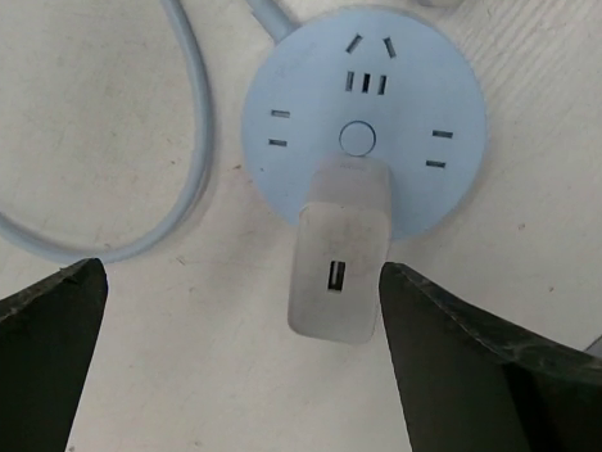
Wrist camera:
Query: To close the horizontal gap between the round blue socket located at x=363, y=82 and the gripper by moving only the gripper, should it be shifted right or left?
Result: right
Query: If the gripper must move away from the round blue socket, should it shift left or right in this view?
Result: left
